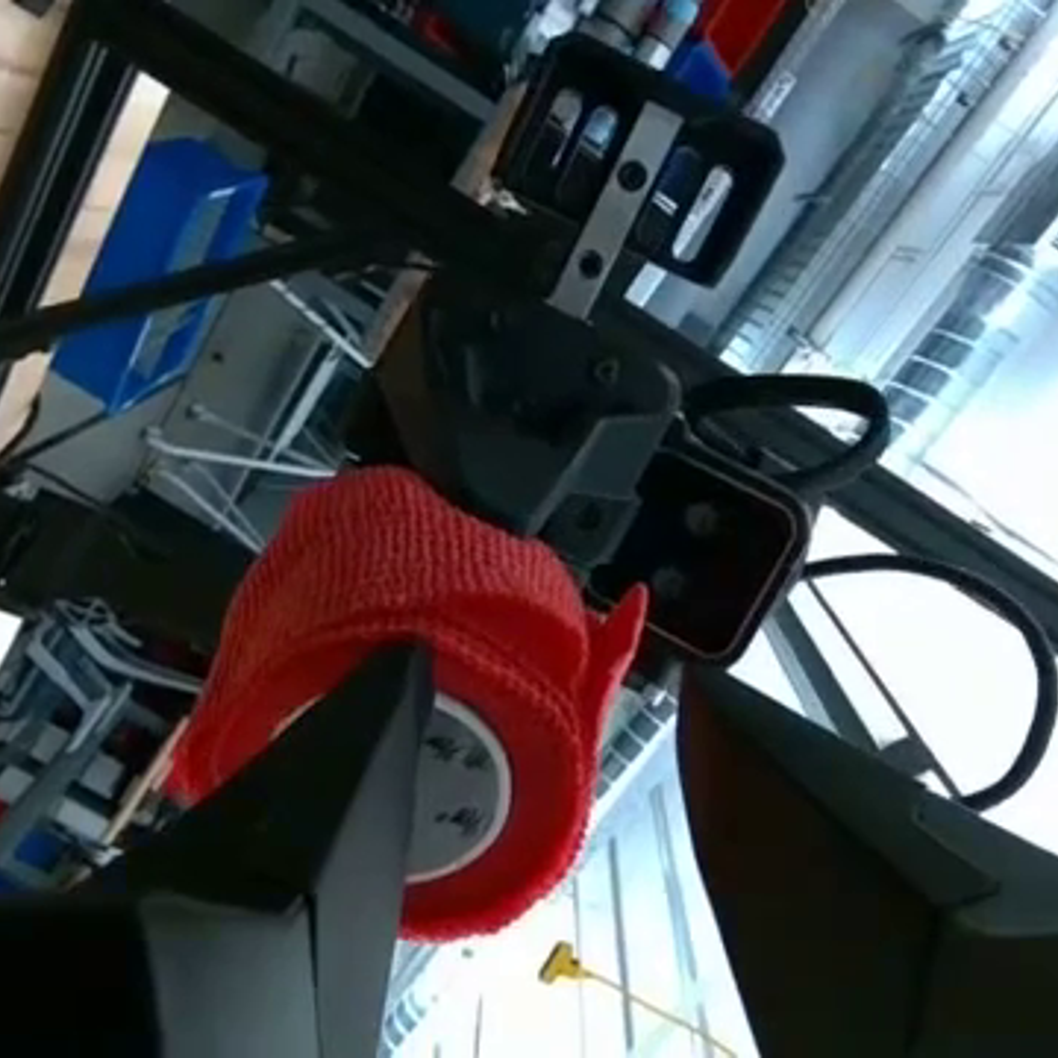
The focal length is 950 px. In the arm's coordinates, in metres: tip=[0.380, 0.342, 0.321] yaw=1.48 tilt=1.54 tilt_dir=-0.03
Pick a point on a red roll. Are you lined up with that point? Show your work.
Red roll: at (380, 571)
Going straight down, the gripper lands at: (545, 692)
Error right in the image ≈ 0.001 m
Error up in the image ≈ -0.010 m, ignoring height (the point only appears above the landing spot because of the viewpoint)
Image right, in the arm's axes = (cos(yaw), sin(yaw)) = (cos(1.48), sin(1.48)) = (0.091, 0.996)
Image up, in the arm's axes = (-sin(yaw), cos(yaw)) = (-0.996, 0.091)
Move = error right × image right + error up × image up = 0.001 × (0.091, 0.996) + (-0.010) × (-0.996, 0.091) = (0.010, 0.000) m
Goal = tip + move = (0.380, 0.342) + (0.010, 0.000) = (0.390, 0.342) m
Length of the move = √(0.010² + 0.000²) = 0.010 m
Lined up (within 0.02 m)? 0.010 < 0.02, so yes
